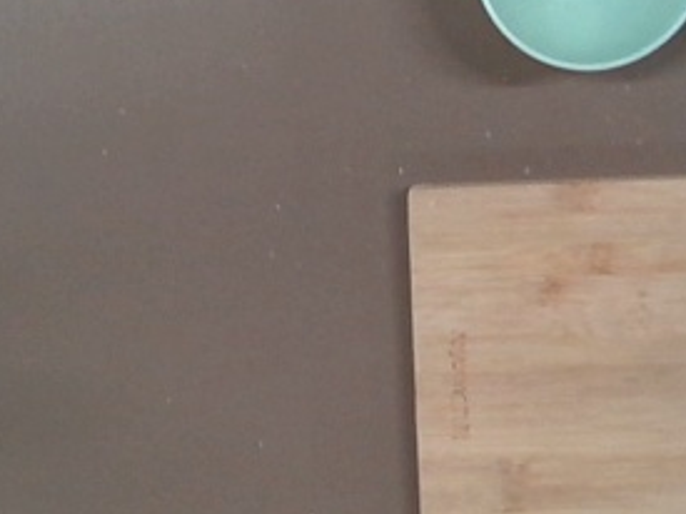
(1) From this vantage point, how far off is the spot at [410, 283]?
Solution: about 58.0 cm
(2) Depth estimate for the spot at [557, 68], please.
Solution: about 54.4 cm
(3) What is the distance between the spot at [150, 13] and the spot at [220, 275], measured point to point?
Solution: about 15.9 cm
(4) Distance of the spot at [150, 13] from camera < 23 cm?
Solution: no
